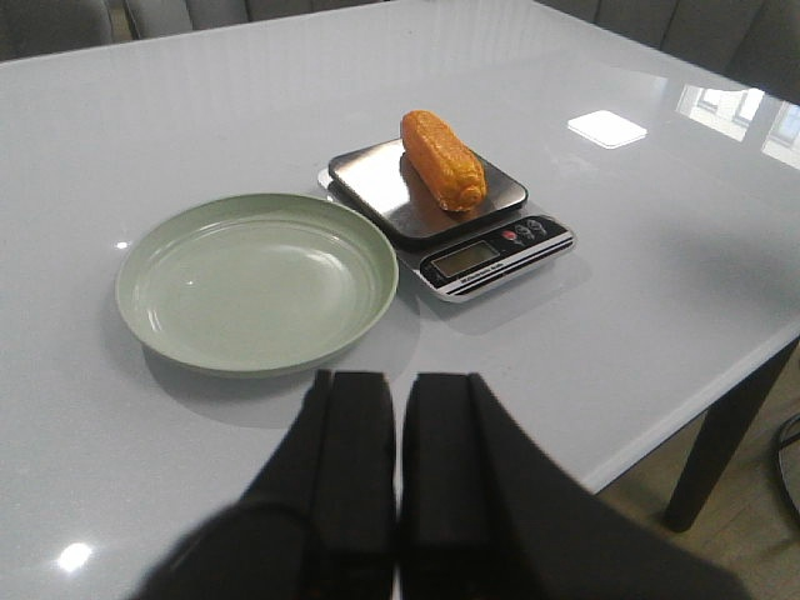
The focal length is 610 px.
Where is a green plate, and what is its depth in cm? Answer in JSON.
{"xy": [256, 281], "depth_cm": 46.4}
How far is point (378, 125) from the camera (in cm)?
69.3
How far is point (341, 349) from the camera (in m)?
0.39
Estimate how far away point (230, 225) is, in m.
0.51
